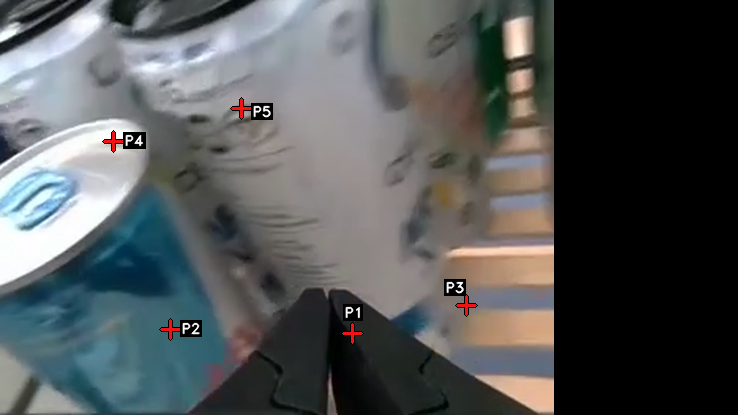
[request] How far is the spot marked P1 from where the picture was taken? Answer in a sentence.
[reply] The image puts the spot marked P1 at a depth of 82 mm.
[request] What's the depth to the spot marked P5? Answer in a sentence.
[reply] The z-distance from the camera to the spot marked P5 is 99 mm.
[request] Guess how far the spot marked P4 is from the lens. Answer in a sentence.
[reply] The distance between the lens and the spot marked P4 is 116 mm.
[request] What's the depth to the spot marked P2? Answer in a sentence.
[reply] The range from the camera to the spot marked P2 is 111 mm.
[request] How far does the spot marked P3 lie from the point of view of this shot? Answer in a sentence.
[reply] In camera coordinates, the spot marked P3 has a depth of 202 mm.
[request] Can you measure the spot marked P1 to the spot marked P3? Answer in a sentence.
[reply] The direct distance between the spot marked P1 and the spot marked P3 works out to 137 mm.
